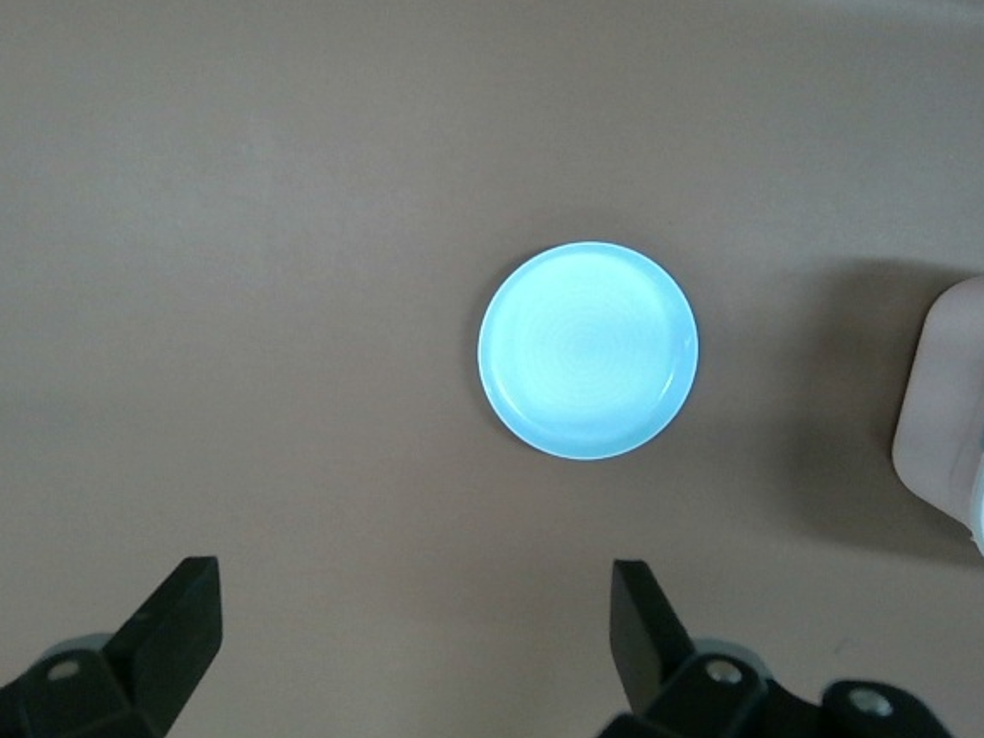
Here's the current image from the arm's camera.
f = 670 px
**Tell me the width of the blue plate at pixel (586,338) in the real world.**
186mm, roughly.

